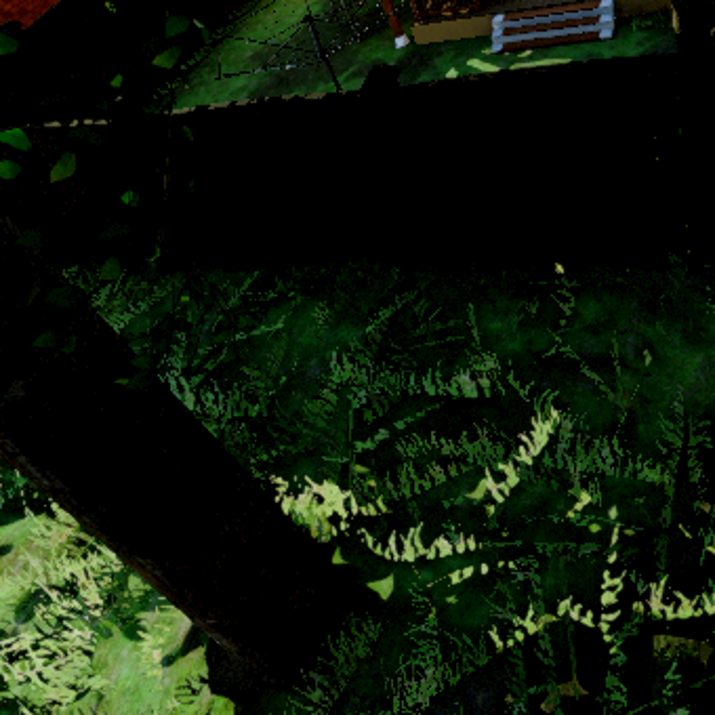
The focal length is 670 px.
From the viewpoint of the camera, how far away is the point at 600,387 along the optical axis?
5877mm

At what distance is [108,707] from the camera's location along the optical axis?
617cm

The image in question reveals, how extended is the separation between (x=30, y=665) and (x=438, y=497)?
372 cm

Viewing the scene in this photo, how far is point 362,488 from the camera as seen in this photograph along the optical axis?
6442 millimetres

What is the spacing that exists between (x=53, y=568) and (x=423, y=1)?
973 cm

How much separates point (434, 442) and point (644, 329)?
2.26 meters

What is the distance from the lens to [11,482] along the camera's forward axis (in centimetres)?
819

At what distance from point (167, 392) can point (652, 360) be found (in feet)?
13.5

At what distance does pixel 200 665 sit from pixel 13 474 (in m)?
3.62

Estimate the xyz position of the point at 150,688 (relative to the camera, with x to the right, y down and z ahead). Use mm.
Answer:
(-1520, 2527, 6114)

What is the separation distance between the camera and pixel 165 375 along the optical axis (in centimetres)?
848

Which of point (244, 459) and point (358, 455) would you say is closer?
point (358, 455)

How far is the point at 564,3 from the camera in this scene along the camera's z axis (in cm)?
983

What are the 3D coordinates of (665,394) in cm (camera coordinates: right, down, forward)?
(274, 32, 565)

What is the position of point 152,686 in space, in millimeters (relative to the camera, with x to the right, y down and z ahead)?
(-1506, 2514, 6118)

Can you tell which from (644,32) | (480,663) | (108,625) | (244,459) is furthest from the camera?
(644,32)

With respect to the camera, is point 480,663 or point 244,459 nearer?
point 480,663

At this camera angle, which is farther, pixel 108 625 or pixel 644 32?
pixel 644 32

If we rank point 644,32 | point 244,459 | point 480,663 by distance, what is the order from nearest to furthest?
point 480,663 → point 244,459 → point 644,32

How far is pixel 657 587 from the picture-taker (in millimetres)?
4848

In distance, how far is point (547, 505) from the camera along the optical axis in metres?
5.58

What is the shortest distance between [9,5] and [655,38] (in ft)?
49.5

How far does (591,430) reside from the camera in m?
5.79
